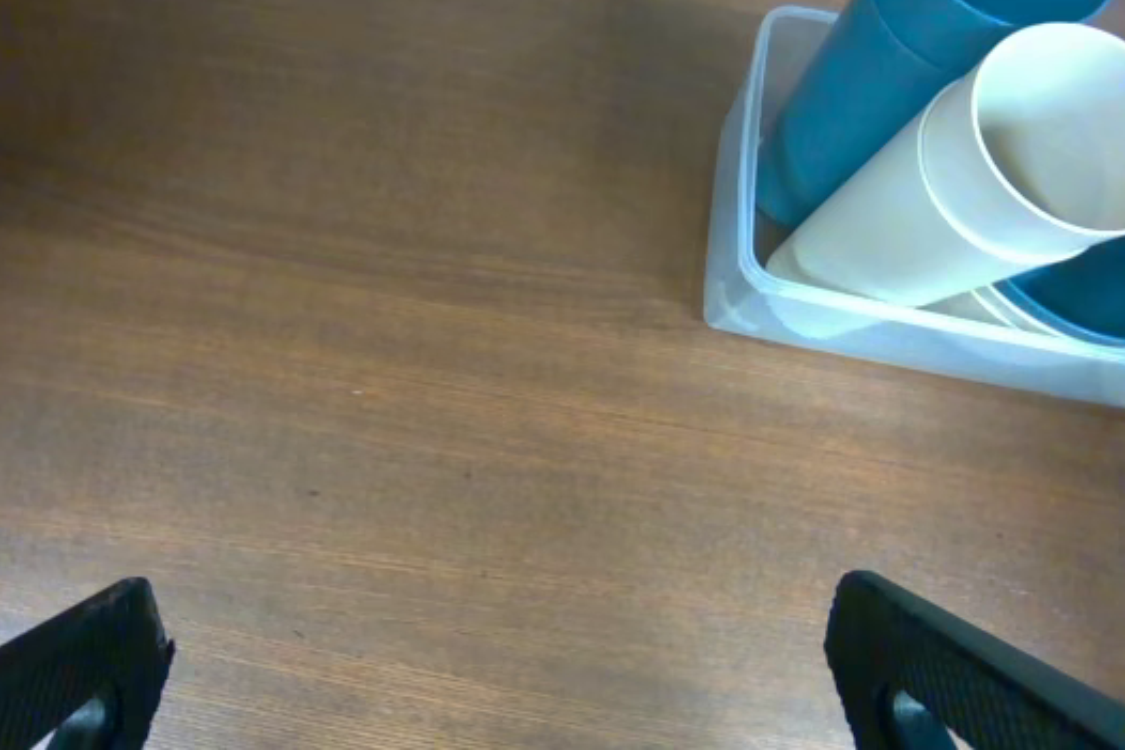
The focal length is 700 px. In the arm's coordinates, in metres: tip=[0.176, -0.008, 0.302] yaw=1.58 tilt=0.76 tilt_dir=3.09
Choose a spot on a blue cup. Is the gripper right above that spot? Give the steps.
Blue cup: at (918, 30)
Going straight down, the gripper lands at: (465, 590)
Error right in the picture ≈ 0.189 m
Error up in the picture ≈ 0.236 m
Picture right, in the arm's axes = (cos(yaw), sin(yaw)) = (cos(1.58), sin(1.58)) = (-0.009, 1.000)
Picture up, in the arm's axes = (-sin(yaw), cos(yaw)) = (-1.000, -0.009)
Move = error right * picture right + error up * picture up = 0.189 * (-0.009, 1.000) + 0.236 * (-1.000, -0.009) = (-0.238, 0.187) m
Target = tip + move = (0.176, -0.008) + (-0.238, 0.187) = (-0.062, 0.179) m
Distance to move = sqrt((-0.238)^2 + 0.187^2) = 0.303 m
Lined up (within 0.02 m)? 0.303 >= 0.02, so no
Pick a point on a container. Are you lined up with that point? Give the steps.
Container: at (766, 308)
Going straight down, the gripper lands at: (465, 590)
Error right in the picture ≈ 0.165 m
Error up in the picture ≈ 0.154 m
Picture right, in the arm's axes = (cos(yaw), sin(yaw)) = (cos(1.58), sin(1.58)) = (-0.009, 1.000)
Picture up, in the arm's axes = (-sin(yaw), cos(yaw)) = (-1.000, -0.009)
Move = error right * picture right + error up * picture up = 0.165 * (-0.009, 1.000) + 0.154 * (-1.000, -0.009) = (-0.155, 0.164) m
Target = tip + move = (0.176, -0.008) + (-0.155, 0.164) = (0.021, 0.156) m
Distance to move = sqrt((-0.155)^2 + 0.164^2) = 0.226 m
Lined up (within 0.02 m)? 0.226 >= 0.02, so no
